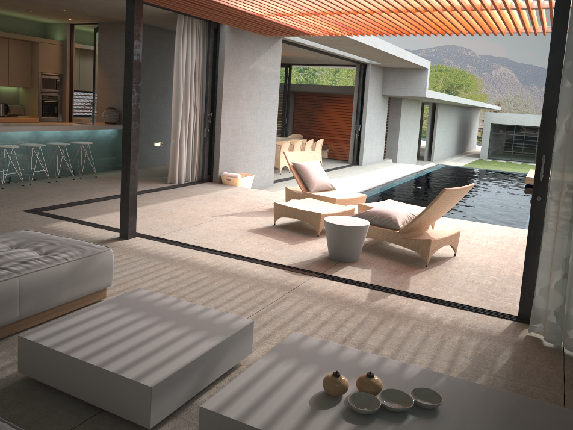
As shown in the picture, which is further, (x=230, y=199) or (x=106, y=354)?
(x=230, y=199)

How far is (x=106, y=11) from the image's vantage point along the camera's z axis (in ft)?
29.9

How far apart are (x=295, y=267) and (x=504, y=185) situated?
36.8 feet

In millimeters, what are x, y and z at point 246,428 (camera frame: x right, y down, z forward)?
(-161, 851, 2220)

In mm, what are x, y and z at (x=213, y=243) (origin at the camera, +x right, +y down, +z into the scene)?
(-787, 306, 5810)

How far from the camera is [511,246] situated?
21.5ft

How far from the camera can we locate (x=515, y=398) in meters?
2.56

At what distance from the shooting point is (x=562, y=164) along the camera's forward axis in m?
3.63

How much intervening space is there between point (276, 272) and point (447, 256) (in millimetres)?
2103

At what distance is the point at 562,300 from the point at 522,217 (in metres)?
7.06

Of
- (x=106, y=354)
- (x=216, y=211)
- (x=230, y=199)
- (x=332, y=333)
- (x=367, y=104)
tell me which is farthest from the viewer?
(x=367, y=104)

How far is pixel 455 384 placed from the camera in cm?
265

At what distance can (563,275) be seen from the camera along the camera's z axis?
367cm

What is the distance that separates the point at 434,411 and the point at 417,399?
0.09 metres

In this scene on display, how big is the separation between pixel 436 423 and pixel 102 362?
1.54 m

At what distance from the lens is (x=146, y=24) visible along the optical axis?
34.4ft

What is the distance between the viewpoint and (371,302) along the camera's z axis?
435cm

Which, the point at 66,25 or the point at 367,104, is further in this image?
the point at 367,104

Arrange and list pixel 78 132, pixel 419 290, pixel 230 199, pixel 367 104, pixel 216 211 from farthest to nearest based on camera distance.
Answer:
1. pixel 367 104
2. pixel 78 132
3. pixel 230 199
4. pixel 216 211
5. pixel 419 290

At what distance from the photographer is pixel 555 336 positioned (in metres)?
3.74

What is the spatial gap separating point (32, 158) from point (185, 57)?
3092 mm

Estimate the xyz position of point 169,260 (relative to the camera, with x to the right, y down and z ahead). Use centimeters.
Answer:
(-110, 42, 506)

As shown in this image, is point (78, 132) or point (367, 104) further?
point (367, 104)
